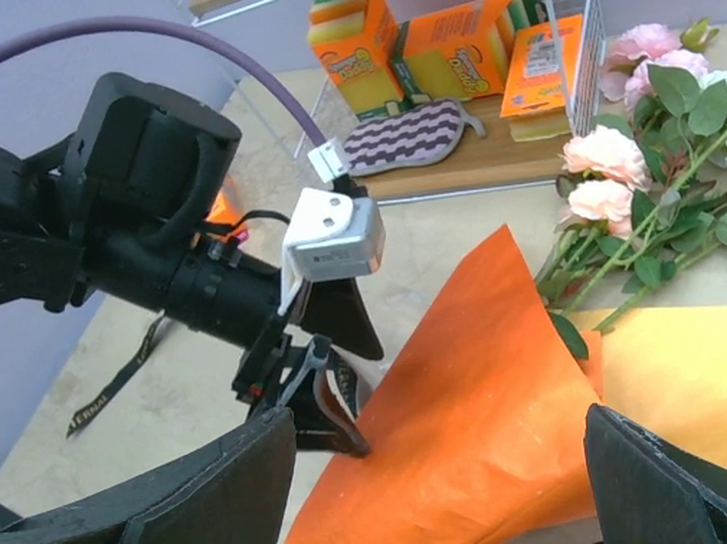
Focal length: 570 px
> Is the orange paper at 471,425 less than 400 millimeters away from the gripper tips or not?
Yes.
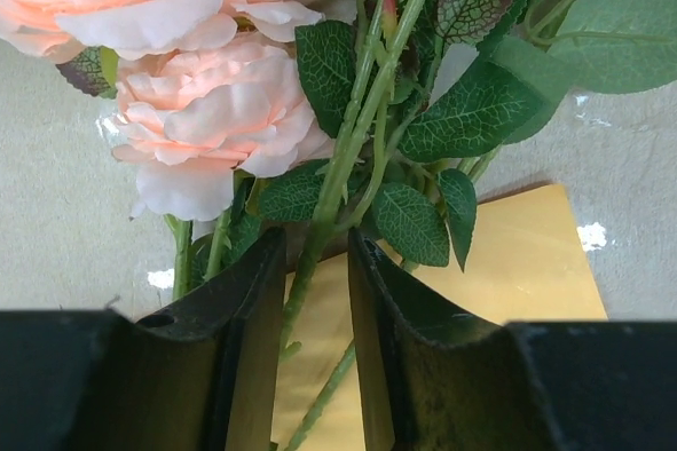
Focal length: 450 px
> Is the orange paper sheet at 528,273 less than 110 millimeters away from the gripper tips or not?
Yes.
